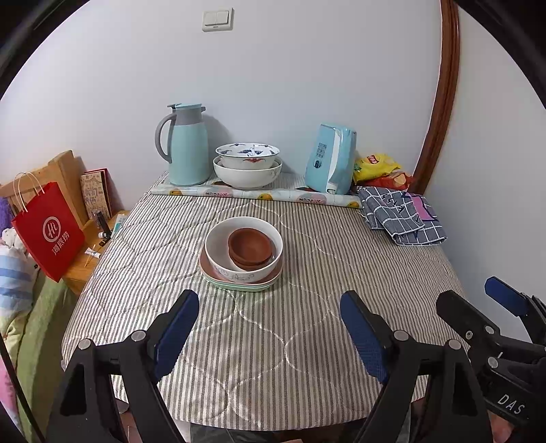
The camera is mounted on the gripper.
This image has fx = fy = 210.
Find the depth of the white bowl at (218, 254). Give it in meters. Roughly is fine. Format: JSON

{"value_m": 0.33}

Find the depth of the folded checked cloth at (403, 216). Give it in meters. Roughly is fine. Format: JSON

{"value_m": 0.51}

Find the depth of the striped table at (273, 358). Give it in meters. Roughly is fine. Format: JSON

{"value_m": 0.27}

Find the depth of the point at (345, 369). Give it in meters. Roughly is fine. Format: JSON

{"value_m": 0.25}

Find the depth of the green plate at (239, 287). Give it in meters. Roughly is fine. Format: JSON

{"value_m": 0.32}

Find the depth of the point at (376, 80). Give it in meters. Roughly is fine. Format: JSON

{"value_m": 0.48}

